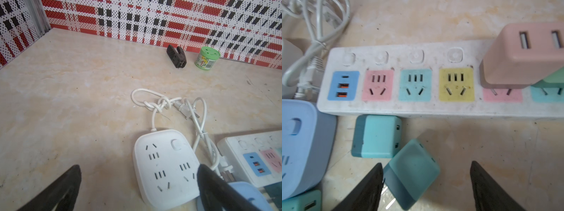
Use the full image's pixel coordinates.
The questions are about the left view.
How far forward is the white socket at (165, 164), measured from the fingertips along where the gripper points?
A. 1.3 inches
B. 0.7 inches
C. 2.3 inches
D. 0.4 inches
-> C. 2.3 inches
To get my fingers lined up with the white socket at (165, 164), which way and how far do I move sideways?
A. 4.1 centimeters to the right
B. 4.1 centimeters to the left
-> A. 4.1 centimeters to the right
